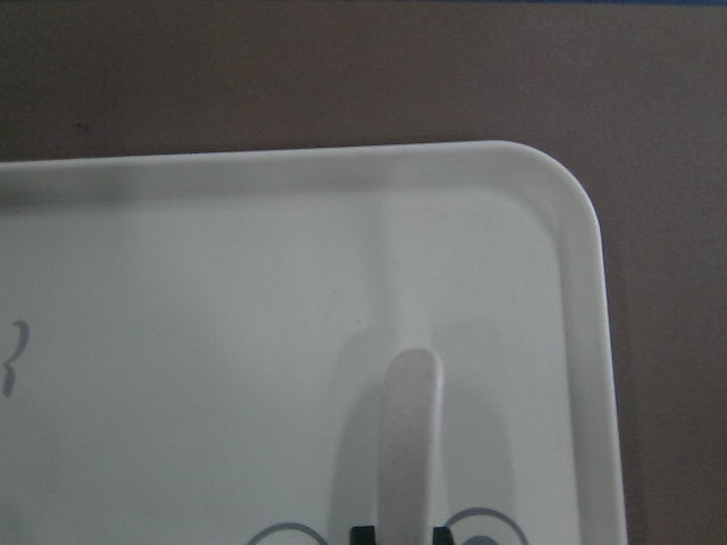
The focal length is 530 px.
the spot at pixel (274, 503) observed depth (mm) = 167
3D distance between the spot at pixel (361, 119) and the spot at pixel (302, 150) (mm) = 26
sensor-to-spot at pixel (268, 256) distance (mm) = 175
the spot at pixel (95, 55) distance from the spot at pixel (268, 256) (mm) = 91
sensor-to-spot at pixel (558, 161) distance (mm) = 183
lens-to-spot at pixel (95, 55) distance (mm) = 179
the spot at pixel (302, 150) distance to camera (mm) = 169
